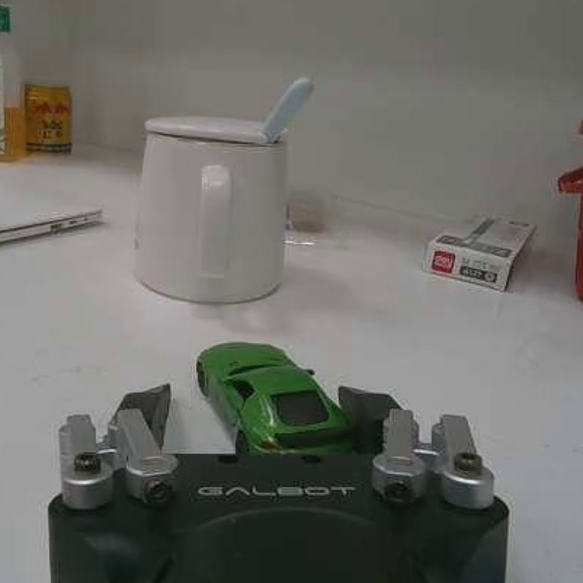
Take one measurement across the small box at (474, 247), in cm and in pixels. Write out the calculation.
True span ~ 5.7 cm
Endpoints: (436, 237), (516, 258)
Apparent span = sqrt((516 - 436)**2 + (258 - 237)**2) = 83 px
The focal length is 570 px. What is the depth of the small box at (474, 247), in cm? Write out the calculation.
Depth = focal length * true span / apparent span = 570 * 5.7 / 83 = 39.1 cm
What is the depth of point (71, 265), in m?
0.364
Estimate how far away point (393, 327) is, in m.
0.313
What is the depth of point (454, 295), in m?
0.370
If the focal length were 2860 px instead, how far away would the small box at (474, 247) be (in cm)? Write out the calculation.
Depth = focal length * true span / apparent span = 2860 * 5.7 / 83 = 196.4 cm
